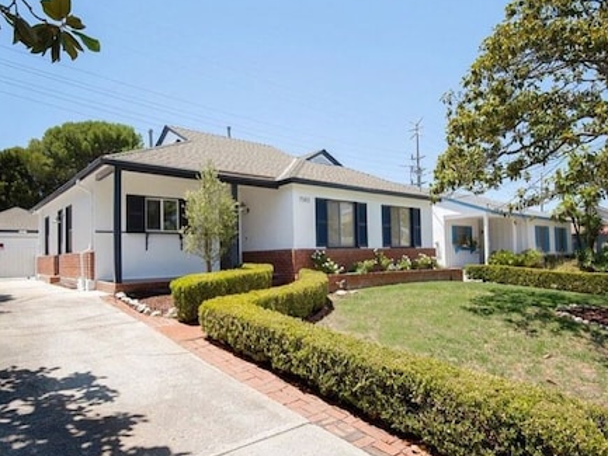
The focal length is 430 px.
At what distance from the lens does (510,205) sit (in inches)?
439

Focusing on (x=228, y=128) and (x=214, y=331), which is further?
(x=228, y=128)

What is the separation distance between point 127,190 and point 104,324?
206 inches

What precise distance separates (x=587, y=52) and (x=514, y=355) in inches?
247

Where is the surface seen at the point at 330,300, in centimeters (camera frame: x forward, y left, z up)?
(1135, -70, -192)

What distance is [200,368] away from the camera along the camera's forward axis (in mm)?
6055

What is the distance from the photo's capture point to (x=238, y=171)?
13900mm

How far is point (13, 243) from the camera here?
2166 cm

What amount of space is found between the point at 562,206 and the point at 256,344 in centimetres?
648

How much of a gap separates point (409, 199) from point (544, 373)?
40.3ft

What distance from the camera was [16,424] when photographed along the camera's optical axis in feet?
13.9

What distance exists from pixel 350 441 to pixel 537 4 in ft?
31.2

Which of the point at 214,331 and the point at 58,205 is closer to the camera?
the point at 214,331

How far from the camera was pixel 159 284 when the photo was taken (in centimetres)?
1181

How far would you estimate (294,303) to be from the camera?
343 inches

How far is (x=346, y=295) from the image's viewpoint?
12180 millimetres

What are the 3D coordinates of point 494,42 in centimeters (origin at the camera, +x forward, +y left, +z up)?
(955, -424, 411)

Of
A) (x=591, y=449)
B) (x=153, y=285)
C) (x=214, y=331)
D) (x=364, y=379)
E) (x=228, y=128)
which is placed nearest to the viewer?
(x=591, y=449)

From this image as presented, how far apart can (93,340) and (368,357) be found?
16.4ft

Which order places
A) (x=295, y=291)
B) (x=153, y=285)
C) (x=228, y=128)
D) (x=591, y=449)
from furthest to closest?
(x=228, y=128), (x=153, y=285), (x=295, y=291), (x=591, y=449)

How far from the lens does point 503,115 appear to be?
9430 mm

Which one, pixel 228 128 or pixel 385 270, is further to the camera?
pixel 228 128

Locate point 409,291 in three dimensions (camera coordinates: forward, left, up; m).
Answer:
(12.59, -3.08, -1.85)
